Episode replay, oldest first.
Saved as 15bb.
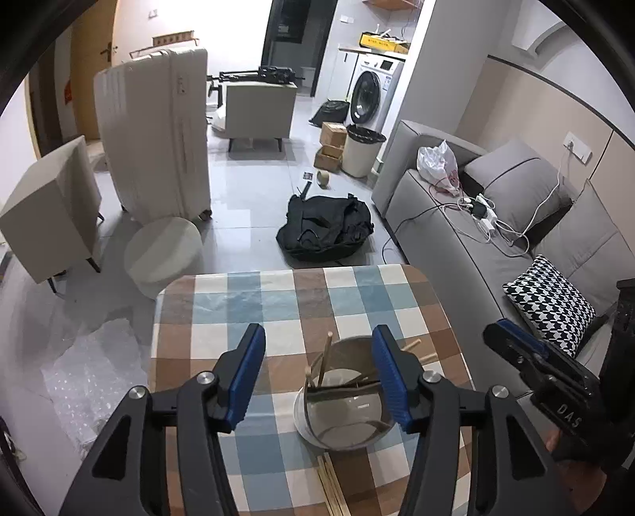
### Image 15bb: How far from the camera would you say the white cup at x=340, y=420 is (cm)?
23.3 cm.

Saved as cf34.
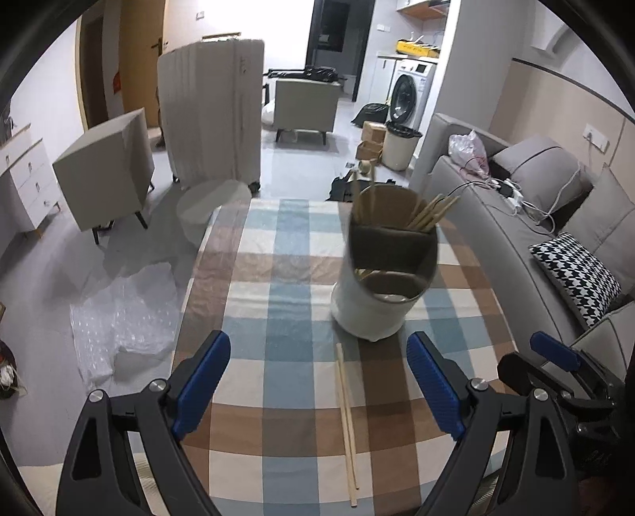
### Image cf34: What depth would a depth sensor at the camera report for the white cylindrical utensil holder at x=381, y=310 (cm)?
26.6 cm.

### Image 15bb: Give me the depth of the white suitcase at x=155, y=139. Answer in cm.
54.0 cm.

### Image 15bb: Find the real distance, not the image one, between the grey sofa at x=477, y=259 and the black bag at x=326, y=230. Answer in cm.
58.2 cm.

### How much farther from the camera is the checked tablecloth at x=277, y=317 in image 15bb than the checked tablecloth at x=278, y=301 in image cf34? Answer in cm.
6.0 cm.

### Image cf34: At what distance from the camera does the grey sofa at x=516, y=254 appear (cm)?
55.5 cm.

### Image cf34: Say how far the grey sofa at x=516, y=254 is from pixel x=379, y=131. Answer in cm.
141.5 cm.

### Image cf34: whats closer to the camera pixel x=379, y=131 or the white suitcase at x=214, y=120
The white suitcase at x=214, y=120.

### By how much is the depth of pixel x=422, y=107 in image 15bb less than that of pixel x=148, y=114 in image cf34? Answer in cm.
57.3 cm.

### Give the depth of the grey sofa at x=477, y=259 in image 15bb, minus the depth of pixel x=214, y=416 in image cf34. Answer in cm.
41.4 cm.

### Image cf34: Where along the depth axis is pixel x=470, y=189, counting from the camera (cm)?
76.1 cm.

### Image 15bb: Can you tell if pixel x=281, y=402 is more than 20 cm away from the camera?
Yes.

